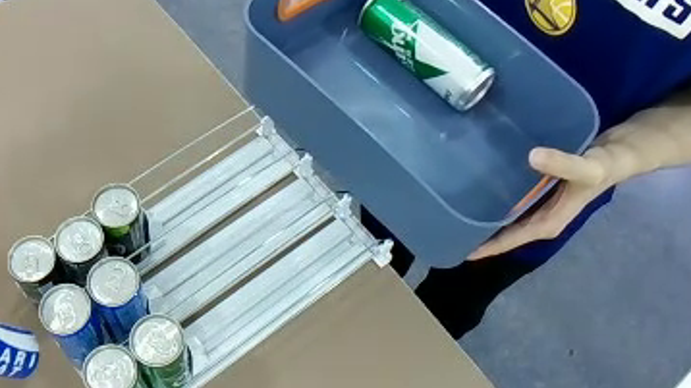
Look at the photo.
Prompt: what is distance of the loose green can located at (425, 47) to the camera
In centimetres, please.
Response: 65.7 centimetres.

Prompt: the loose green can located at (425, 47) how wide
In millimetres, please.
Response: 52 millimetres.

